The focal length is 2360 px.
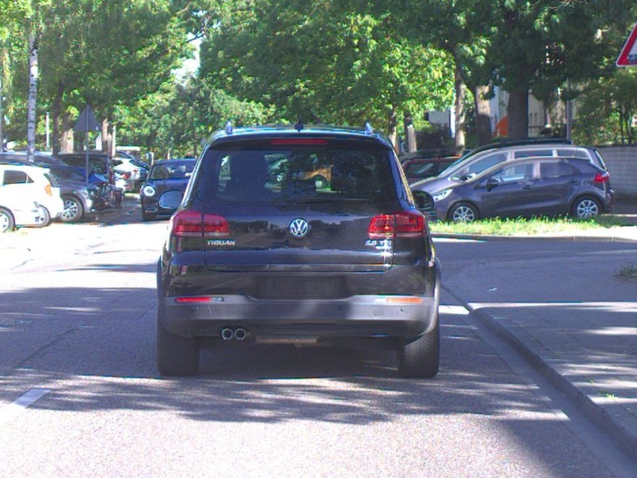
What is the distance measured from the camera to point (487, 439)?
479 inches

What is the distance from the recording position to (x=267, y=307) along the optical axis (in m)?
14.3

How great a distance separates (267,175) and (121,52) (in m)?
52.3

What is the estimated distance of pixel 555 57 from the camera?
5716cm

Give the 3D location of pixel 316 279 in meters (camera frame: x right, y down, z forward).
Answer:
(-0.01, 0.25, 14.33)

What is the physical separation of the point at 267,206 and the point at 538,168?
35.0 metres

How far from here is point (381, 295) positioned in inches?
564

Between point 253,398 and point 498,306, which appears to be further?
point 498,306

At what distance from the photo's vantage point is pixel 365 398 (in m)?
14.0

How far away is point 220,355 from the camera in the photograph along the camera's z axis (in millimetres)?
14827

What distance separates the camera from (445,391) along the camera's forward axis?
14561 millimetres

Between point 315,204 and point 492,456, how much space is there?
10.6 ft

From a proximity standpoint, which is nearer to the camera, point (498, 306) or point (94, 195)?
point (498, 306)

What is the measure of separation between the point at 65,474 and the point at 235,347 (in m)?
4.27

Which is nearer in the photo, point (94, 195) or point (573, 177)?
point (573, 177)

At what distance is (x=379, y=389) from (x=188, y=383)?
3.96 feet

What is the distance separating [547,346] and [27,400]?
4.71 metres

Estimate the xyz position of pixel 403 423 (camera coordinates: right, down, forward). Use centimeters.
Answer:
(46, 99, 1278)

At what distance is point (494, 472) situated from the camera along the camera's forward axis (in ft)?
35.9

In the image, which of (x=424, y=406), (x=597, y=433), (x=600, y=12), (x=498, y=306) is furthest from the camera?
(x=600, y=12)

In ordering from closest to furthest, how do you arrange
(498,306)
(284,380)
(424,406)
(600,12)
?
(424,406) → (284,380) → (498,306) → (600,12)

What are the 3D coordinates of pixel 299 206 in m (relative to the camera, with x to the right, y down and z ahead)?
(-0.11, -0.20, 14.34)

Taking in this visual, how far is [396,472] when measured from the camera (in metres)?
10.9
